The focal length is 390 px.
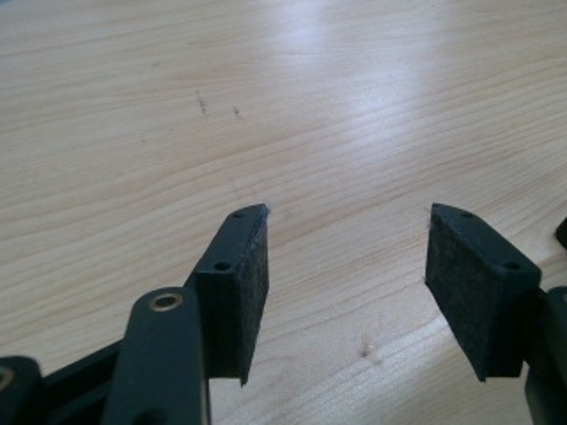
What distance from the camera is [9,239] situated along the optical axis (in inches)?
8.09

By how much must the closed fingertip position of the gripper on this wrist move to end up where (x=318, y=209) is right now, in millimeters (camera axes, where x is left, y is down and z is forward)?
(-2, -9, 94)

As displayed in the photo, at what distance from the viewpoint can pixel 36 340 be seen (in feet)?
0.552

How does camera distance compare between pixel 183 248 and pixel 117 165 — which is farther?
pixel 117 165

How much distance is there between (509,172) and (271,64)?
0.640 ft

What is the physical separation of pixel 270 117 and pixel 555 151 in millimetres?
183

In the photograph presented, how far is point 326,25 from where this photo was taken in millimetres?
353

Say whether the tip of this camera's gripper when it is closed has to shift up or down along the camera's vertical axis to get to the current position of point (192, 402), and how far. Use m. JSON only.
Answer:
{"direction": "down", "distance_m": 0.017}

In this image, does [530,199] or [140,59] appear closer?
[530,199]

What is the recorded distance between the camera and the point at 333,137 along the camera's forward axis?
0.808ft

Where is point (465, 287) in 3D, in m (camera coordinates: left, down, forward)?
(-0.040, 0.016, 0.081)

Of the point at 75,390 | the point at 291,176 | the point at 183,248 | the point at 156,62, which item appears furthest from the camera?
the point at 156,62

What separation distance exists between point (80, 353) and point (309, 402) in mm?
96

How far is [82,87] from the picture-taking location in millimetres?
300

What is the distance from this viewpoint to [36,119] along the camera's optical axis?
0.276m

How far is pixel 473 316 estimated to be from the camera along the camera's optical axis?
7.8 centimetres

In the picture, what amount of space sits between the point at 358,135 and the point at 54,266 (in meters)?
0.185

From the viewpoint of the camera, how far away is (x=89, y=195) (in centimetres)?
22.4

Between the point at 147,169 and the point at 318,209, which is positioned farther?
the point at 147,169

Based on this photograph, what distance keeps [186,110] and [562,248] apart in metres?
0.242

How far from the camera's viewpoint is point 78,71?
0.316 metres

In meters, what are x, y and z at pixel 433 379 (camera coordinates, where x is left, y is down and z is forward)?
(-0.058, 0.065, 0.145)

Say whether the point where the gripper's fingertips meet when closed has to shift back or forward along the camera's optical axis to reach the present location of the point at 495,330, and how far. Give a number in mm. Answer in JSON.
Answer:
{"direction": "back", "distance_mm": 41}

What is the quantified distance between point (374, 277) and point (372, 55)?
21.3 cm

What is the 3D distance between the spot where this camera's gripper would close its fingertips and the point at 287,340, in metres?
0.068

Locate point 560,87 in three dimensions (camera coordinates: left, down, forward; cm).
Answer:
(-20.5, -9.3, 26.9)

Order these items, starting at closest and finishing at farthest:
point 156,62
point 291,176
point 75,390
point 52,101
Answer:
point 75,390, point 291,176, point 52,101, point 156,62
